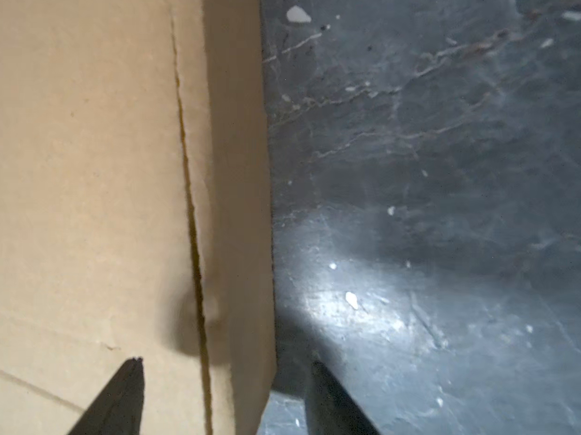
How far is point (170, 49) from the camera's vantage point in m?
0.079

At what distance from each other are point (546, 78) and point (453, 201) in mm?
40

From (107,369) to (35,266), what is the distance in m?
0.049

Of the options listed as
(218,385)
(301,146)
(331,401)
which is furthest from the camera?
(301,146)

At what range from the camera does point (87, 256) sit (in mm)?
104

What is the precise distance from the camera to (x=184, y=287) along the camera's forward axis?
0.317 feet

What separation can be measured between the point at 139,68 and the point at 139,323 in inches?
3.14

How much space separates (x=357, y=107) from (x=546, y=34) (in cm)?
5.1

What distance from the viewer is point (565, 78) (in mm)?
104

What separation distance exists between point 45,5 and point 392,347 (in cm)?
17.0

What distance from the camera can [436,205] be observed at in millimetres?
121

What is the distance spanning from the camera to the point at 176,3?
0.250 feet

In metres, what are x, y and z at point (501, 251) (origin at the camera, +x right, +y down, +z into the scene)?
(0.066, 0.010, 0.120)

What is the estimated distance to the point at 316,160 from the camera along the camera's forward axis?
127 mm

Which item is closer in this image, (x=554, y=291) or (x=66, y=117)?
(x=66, y=117)

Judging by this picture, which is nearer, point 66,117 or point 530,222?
point 66,117

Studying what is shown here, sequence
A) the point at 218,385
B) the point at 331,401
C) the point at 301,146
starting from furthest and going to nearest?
the point at 301,146 > the point at 218,385 > the point at 331,401

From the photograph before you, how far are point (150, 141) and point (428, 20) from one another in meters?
0.093

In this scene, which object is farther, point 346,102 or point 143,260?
point 346,102

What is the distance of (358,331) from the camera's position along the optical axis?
14.2 cm

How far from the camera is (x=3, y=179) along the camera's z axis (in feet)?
0.351

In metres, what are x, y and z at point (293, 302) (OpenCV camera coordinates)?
(0.000, 0.035, 0.147)

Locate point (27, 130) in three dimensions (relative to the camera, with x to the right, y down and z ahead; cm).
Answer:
(-9.6, -3.0, 9.8)
